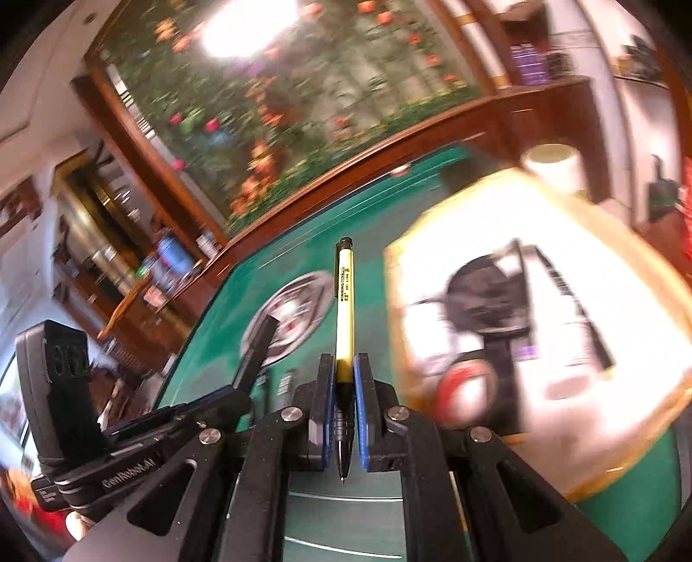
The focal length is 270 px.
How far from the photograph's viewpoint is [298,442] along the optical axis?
0.070 m

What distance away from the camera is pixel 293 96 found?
1074 millimetres

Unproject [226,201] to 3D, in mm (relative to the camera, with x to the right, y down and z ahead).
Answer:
(-745, -563, 1493)

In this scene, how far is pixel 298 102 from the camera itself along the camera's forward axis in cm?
109.9

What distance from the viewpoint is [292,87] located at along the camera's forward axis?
1043 mm

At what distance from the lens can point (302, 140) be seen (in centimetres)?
124.1

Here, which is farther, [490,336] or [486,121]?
[486,121]

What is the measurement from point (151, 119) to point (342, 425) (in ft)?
6.385

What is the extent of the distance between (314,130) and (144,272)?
1.739 metres

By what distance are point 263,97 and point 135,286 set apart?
117.9 cm

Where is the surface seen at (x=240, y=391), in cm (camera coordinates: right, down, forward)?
(-6.8, 6.6, 15.7)

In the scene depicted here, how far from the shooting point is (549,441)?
10.2 centimetres

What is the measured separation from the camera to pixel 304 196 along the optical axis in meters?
1.343

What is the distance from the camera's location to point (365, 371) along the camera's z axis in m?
0.104

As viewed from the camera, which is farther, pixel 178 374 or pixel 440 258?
pixel 178 374

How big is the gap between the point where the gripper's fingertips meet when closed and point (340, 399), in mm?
23

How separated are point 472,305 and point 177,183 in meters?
1.781

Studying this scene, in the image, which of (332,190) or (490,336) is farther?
(332,190)

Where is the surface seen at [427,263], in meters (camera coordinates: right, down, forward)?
(0.082, -0.027, 0.255)

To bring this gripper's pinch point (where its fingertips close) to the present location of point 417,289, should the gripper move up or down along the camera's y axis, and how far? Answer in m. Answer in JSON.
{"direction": "up", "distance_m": 0.038}

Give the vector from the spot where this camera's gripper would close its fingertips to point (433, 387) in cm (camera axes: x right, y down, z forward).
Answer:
(5.9, 2.9, 3.6)

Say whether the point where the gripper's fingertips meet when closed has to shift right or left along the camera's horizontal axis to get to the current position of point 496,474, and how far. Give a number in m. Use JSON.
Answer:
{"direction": "right", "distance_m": 0.038}

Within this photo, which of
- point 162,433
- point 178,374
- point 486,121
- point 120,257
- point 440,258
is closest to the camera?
point 162,433

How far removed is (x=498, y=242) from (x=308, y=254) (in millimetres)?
400

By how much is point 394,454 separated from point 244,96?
1556mm

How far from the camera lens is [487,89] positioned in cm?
87.9

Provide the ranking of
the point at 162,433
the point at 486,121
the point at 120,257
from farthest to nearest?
the point at 120,257 → the point at 486,121 → the point at 162,433
